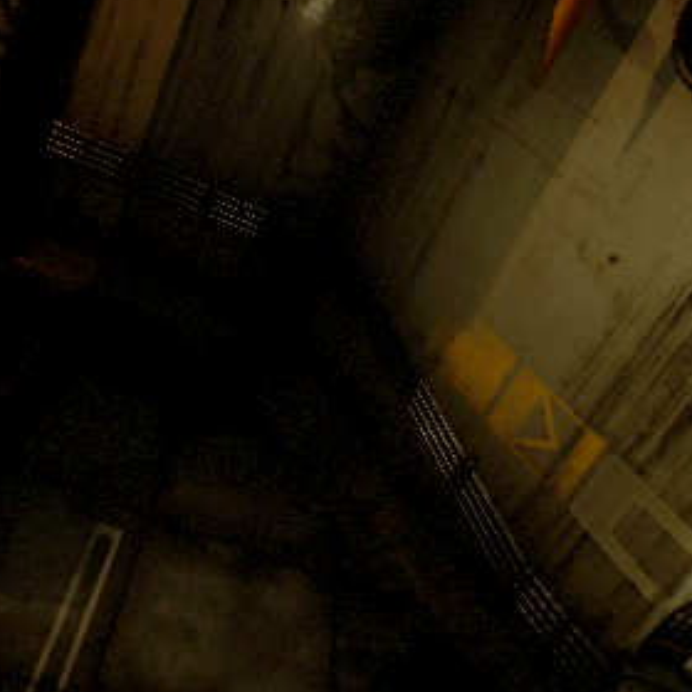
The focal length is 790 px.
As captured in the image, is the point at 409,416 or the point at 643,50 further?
the point at 409,416

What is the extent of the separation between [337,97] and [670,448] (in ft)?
13.0

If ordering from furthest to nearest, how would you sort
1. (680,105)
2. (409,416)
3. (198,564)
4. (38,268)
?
(38,268)
(409,416)
(198,564)
(680,105)

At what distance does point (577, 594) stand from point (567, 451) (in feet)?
3.11

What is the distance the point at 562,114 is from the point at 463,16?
52.5 inches

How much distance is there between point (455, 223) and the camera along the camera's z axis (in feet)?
20.4

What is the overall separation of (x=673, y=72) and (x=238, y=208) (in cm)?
385

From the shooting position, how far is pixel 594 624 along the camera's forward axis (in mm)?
5322

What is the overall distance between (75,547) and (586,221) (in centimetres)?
410

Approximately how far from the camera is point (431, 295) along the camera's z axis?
6.43m

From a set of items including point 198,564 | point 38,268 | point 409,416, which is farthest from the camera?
point 38,268

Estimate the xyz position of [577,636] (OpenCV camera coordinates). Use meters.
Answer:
(1.50, 1.89, 5.32)

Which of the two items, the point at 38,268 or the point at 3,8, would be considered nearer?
the point at 3,8

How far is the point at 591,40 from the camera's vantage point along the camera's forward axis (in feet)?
17.4

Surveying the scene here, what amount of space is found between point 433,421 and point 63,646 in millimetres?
3087

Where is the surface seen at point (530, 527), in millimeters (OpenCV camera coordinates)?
(1294, 1271, 5703)

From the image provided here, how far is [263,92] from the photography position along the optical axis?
681 cm

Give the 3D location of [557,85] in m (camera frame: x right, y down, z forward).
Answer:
(1.47, -1.84, 5.52)

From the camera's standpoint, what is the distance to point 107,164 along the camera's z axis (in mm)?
7067

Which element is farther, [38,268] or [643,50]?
[38,268]

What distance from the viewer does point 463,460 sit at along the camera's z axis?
19.9 ft

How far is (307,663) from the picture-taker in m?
5.43

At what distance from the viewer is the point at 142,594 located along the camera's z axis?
5286 mm
